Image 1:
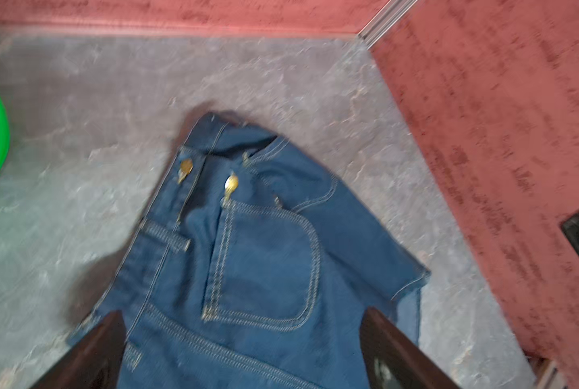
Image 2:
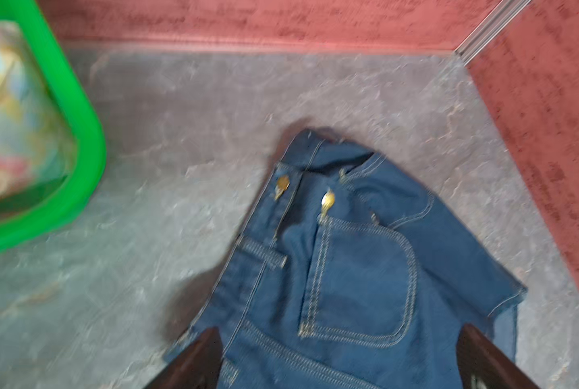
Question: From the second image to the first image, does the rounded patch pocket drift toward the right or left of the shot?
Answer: left

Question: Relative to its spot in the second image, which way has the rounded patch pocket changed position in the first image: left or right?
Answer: left

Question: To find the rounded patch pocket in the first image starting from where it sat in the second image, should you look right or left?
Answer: left

